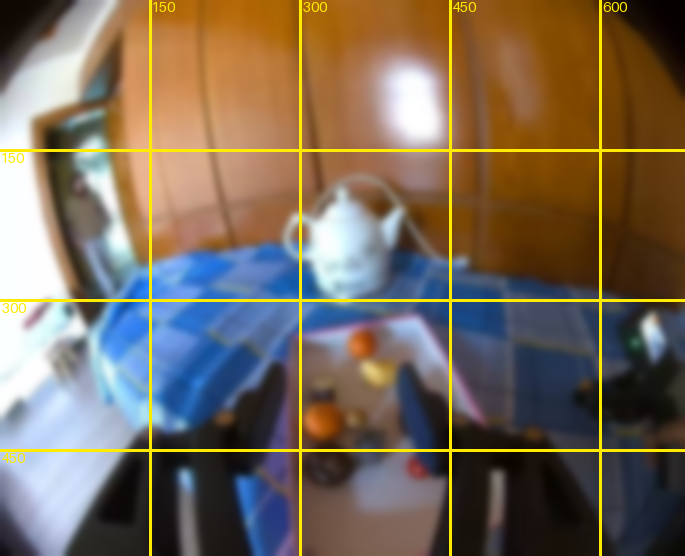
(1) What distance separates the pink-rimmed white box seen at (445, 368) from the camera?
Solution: 28.7 centimeters
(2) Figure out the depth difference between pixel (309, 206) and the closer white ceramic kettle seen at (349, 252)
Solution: 22.6 centimeters
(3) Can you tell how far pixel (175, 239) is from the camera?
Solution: 100.4 centimeters
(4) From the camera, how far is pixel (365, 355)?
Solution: 33.3 centimeters
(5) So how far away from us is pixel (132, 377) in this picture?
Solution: 34.9 centimeters
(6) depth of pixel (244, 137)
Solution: 61.2 centimeters
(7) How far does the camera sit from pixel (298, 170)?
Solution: 61.3 centimeters
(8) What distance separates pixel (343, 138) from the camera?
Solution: 52.2 centimeters
